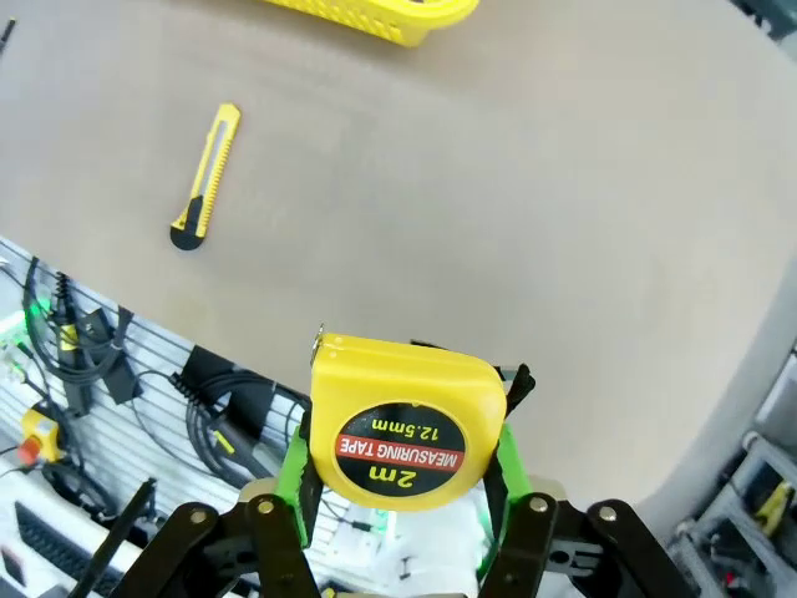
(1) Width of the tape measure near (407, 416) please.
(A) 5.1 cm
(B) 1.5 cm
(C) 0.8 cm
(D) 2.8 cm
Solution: (A)
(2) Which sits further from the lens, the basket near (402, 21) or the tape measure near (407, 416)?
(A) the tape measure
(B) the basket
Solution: (B)
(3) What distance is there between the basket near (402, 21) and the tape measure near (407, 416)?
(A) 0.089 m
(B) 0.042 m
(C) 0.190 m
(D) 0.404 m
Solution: (C)
